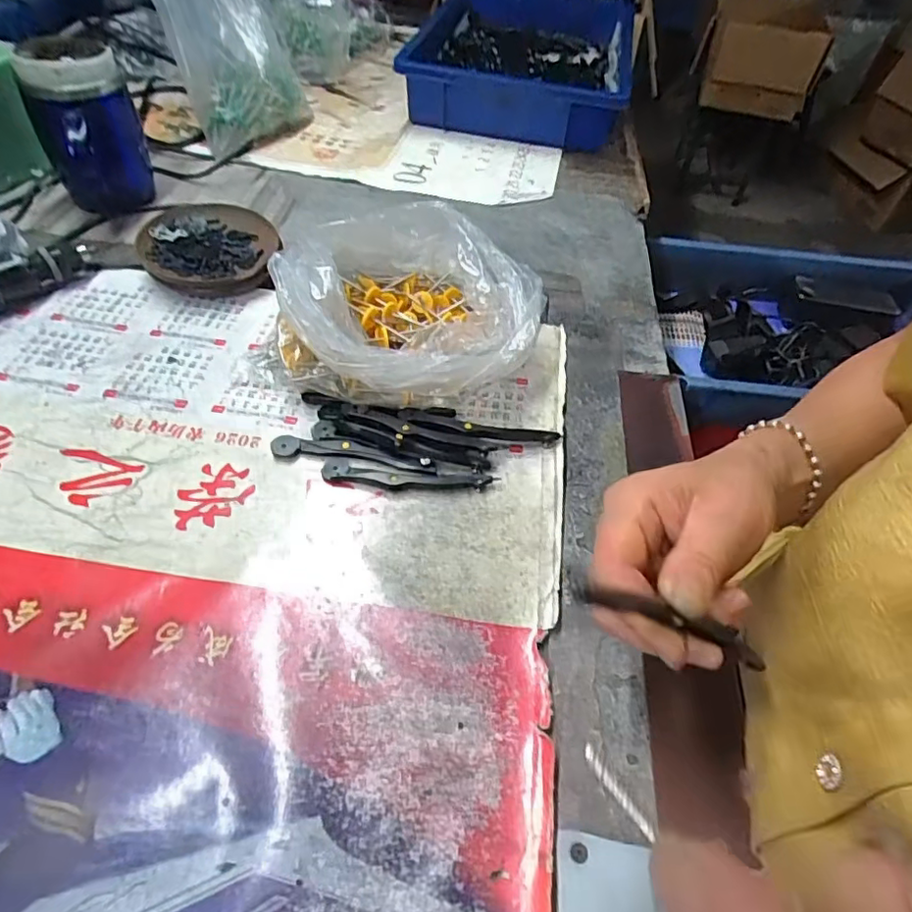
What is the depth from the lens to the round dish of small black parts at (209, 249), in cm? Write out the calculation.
Edge pixels: (135, 248), (281, 248)
Physical size parallel to the image plane ≈ 13.2 cm
Size in pixels = 281 - 135 = 146 px
Focal length ≈ 580 px
Depth = focal length · physical size / size in pixels = 580 · 13.2 / 146 = 52.4 cm
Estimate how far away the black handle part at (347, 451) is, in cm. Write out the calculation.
Edge pixels: (269, 446), (435, 462)
Physical size parallel to the image plane ≈ 11.5 cm
Size in pixels = √((435 - 269)² + (462 - 446)²) = 167 px
Depth = focal length · physical size / size in pixels = 580 · 11.5 / 167 = 39.9 cm
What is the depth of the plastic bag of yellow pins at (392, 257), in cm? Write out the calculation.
Edge pixels: (277, 303), (546, 303)
Physical size parallel to the image plane ≈ 20.4 cm
Size in pixels = 546 - 277 = 269 px
Depth = focal length · physical size / size in pixels = 580 · 20.4 / 269 = 44.0 cm
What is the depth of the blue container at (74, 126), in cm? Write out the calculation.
Edge pixels: (55, 36), (119, 216)
Physical size parallel to the image plane ≈ 17.2 cm
Size in pixels = √((119 - 55)² + (216 - 36)²) = 191 px
Depth = focal length · physical size / size in pixels = 580 · 17.2 / 191 = 52.2 cm
